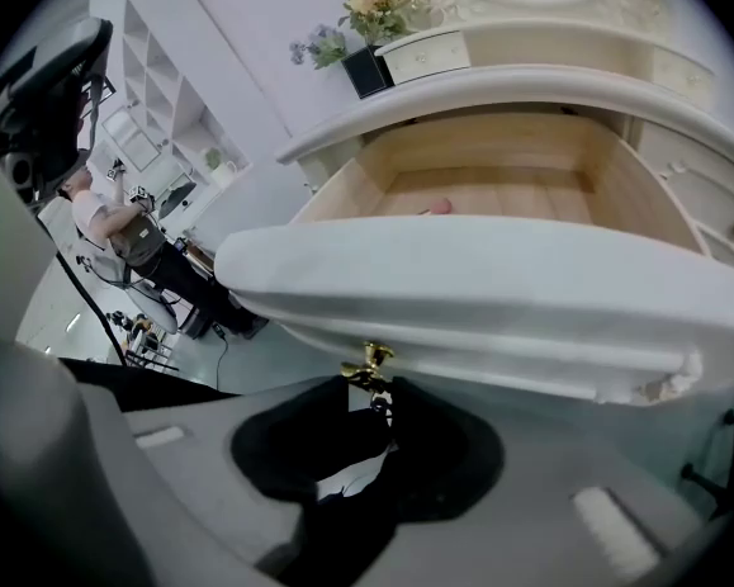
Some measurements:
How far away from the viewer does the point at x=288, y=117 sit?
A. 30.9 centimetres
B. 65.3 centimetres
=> B. 65.3 centimetres
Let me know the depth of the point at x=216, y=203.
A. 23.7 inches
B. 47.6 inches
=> A. 23.7 inches
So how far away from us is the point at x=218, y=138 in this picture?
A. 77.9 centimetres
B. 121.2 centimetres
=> A. 77.9 centimetres
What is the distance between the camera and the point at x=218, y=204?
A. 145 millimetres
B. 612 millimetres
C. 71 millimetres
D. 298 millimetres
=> B. 612 millimetres
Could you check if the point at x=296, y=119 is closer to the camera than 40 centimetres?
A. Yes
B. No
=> B. No
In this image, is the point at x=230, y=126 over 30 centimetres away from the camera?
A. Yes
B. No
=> A. Yes
